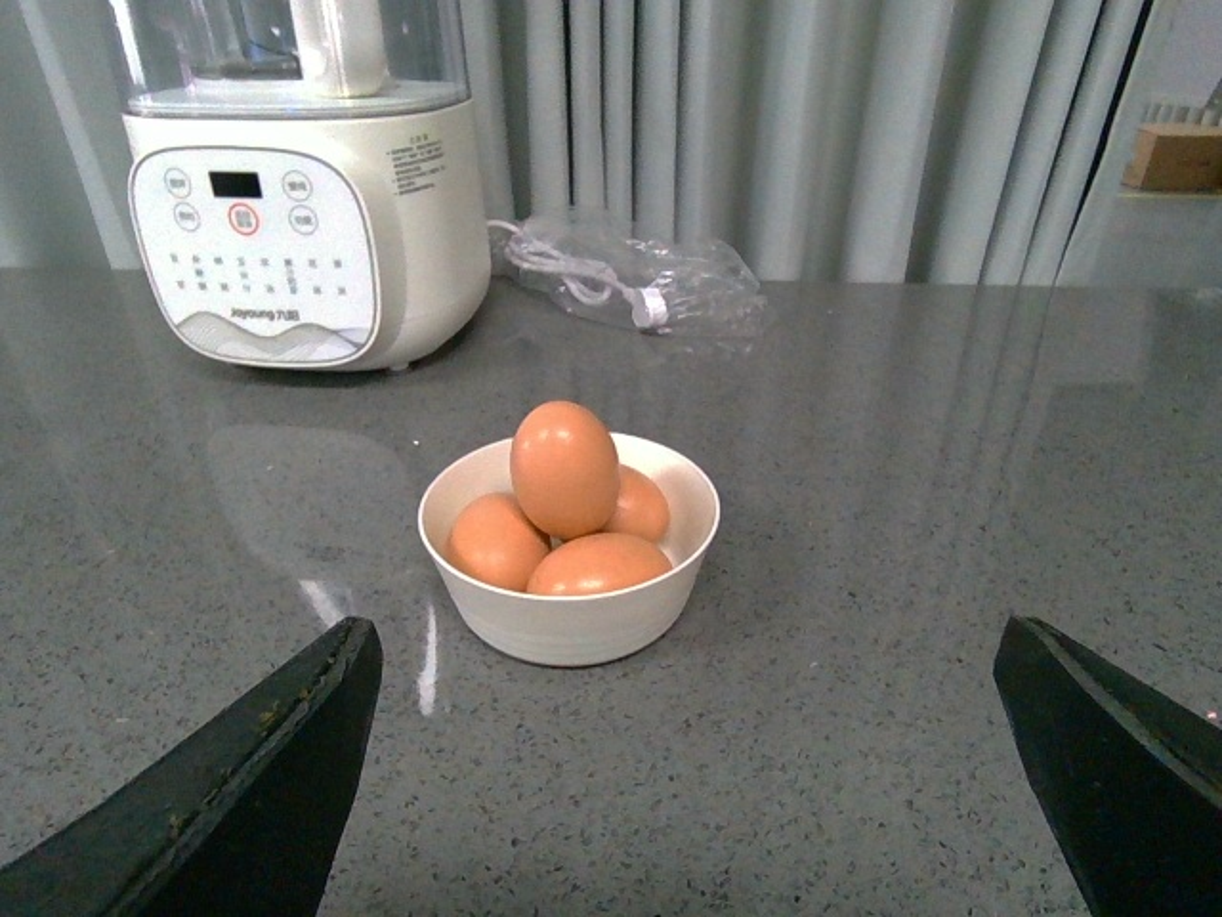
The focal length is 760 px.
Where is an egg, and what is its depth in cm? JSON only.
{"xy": [562, 449], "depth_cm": 28.3}
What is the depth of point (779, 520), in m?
0.38
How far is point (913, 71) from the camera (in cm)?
62.6
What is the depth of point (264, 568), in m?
0.34
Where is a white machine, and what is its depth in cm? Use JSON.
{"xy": [302, 190], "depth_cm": 42.9}
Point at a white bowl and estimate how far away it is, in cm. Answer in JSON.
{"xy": [537, 629], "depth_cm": 27.1}
